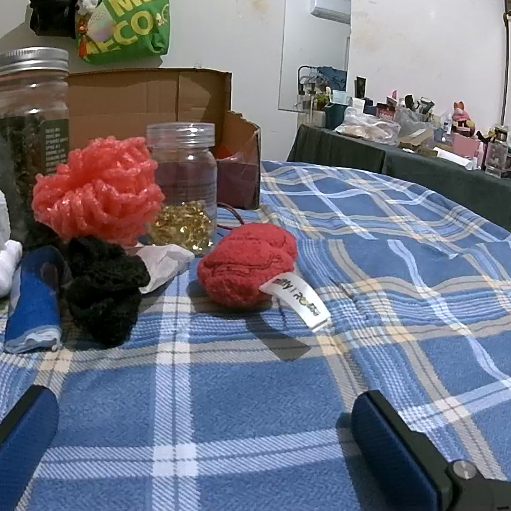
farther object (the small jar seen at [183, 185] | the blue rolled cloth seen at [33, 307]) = small jar
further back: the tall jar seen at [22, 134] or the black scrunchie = tall jar
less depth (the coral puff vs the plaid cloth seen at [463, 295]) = coral puff
